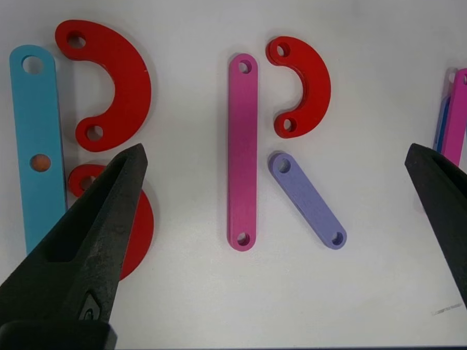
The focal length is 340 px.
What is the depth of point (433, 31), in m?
0.28
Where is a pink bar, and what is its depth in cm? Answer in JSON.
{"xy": [243, 78], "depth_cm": 21.8}
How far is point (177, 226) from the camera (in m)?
0.21
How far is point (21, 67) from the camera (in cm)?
17.1
